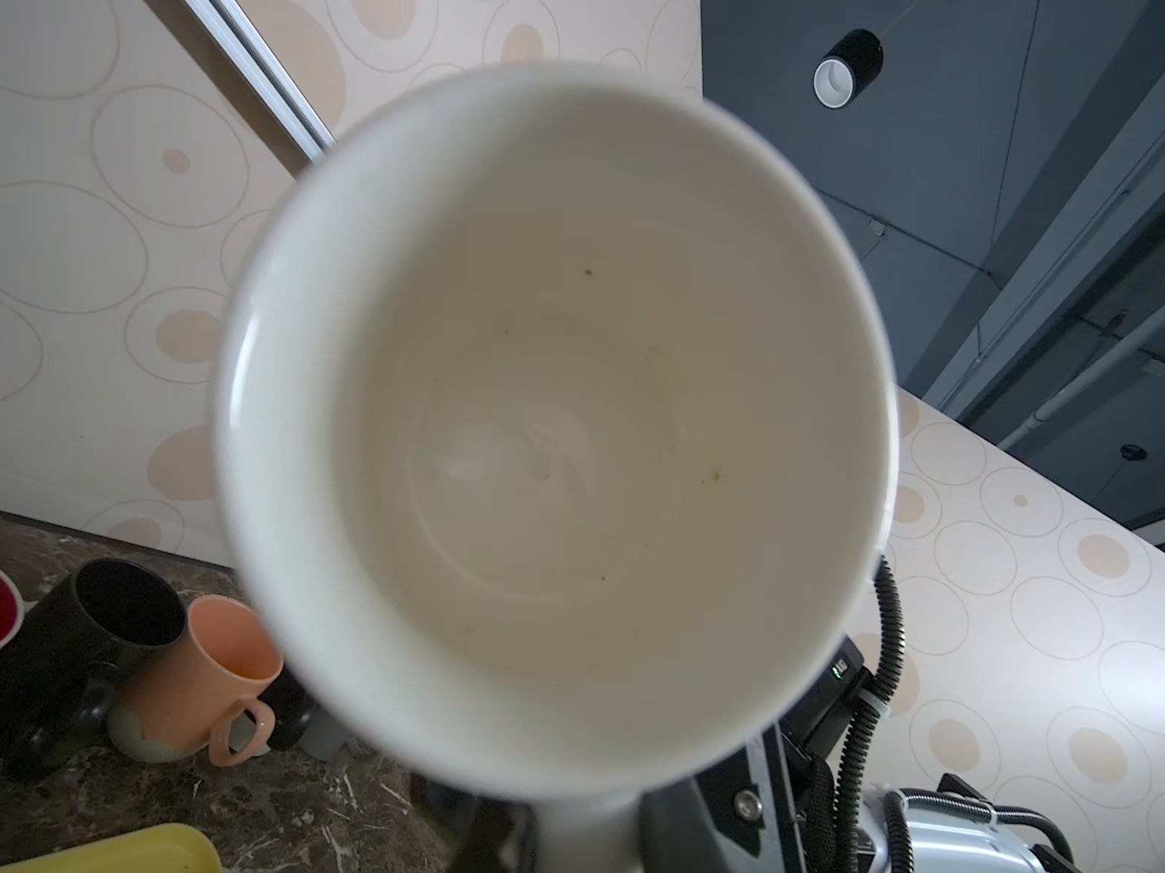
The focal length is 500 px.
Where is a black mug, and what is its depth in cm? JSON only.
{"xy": [122, 603], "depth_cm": 38.2}
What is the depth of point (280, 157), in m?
0.46
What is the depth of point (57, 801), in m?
0.33
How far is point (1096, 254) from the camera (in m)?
1.93
